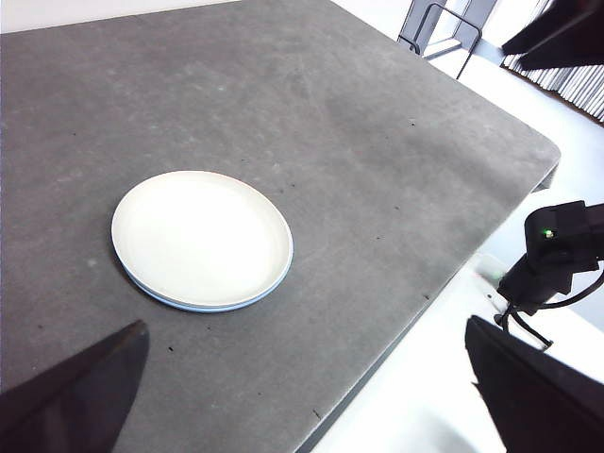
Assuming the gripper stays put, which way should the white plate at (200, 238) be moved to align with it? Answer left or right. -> right
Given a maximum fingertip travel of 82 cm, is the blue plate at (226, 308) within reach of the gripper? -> yep
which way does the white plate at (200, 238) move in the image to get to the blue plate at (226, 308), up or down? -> down
